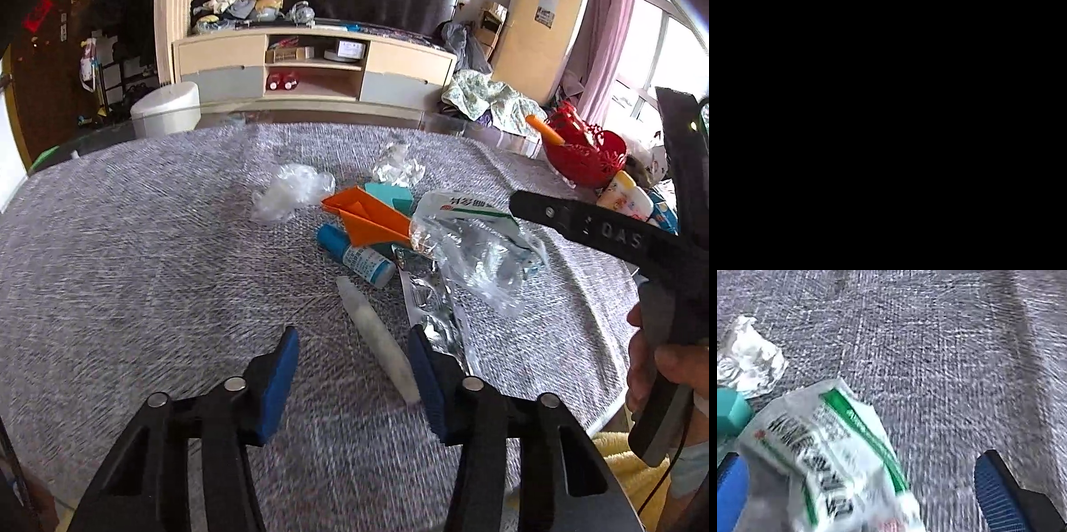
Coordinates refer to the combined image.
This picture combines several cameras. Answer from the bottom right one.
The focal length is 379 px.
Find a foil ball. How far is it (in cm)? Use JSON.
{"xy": [746, 358], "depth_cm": 21.3}
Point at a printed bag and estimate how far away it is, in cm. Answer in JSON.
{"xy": [847, 475], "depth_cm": 14.3}
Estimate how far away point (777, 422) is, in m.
0.172
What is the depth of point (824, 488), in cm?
13.5
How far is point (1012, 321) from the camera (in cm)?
23.6
